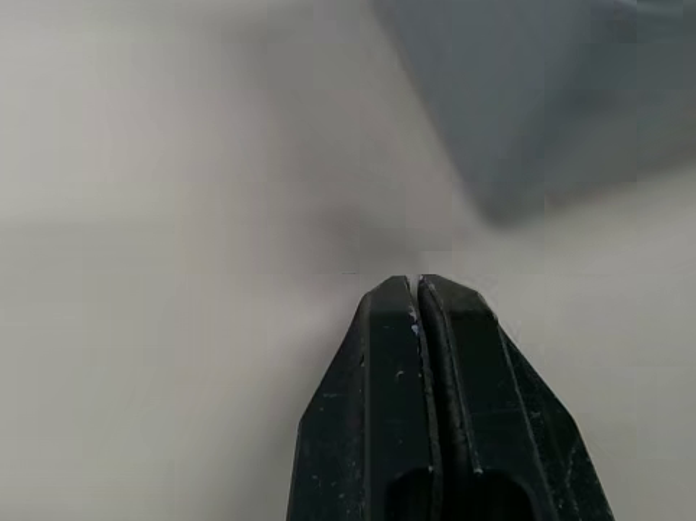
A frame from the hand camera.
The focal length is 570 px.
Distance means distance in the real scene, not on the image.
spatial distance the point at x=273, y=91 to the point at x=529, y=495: 9.2 cm
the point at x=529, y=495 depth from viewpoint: 5.6 cm
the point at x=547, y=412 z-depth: 6.5 cm
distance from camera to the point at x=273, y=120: 11.6 cm
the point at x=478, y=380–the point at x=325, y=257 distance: 4.7 cm
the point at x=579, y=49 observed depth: 6.8 cm
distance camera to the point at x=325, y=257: 10.7 cm
